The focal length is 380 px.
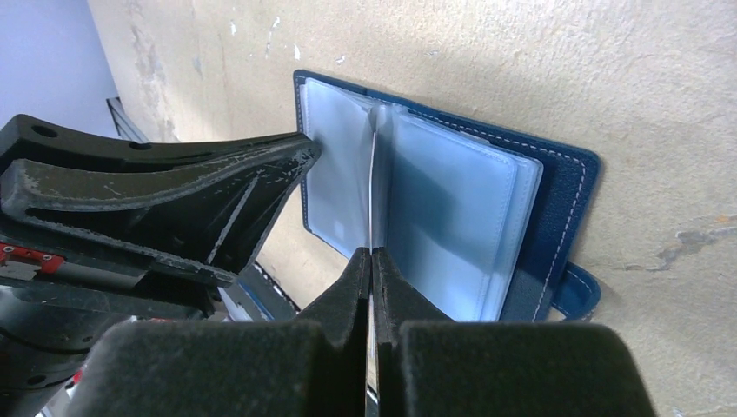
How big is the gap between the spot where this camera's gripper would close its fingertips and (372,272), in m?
0.036

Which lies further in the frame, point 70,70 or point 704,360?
point 70,70

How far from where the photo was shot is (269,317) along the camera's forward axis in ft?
1.341

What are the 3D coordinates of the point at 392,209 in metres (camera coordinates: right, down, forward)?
(0.008, -0.002, 0.182)

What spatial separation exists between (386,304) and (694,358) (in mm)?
101

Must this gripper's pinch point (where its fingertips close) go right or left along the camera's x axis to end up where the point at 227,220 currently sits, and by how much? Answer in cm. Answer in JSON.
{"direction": "left", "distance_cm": 7.0}

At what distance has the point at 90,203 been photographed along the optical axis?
0.129 metres

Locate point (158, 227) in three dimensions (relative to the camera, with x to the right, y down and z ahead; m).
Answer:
(-0.094, 0.005, 0.162)

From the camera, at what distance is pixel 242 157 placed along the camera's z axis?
0.174 meters

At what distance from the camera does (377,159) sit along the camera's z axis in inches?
6.83

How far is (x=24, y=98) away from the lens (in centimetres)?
54.7

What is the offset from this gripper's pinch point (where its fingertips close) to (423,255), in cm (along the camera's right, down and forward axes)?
(2.4, 0.4, 2.6)

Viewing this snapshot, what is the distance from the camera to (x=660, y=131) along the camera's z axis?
0.098 metres

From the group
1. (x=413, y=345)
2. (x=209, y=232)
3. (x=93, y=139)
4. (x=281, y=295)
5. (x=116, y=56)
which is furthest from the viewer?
(x=116, y=56)

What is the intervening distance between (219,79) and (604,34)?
0.263 meters

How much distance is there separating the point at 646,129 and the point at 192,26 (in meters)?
0.305

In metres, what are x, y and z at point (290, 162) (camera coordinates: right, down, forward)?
(-0.043, -0.027, 0.190)

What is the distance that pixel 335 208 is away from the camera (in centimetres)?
21.2

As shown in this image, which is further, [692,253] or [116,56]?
[116,56]

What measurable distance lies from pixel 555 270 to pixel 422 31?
99mm

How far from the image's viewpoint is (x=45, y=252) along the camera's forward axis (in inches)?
4.82

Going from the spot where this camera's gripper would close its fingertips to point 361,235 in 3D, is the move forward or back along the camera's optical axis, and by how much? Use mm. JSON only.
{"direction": "forward", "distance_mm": 53}

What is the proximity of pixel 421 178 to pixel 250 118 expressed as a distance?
0.166 meters

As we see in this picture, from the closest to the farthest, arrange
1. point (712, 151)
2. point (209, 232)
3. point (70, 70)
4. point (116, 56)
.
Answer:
point (712, 151), point (209, 232), point (116, 56), point (70, 70)

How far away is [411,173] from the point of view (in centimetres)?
16.3
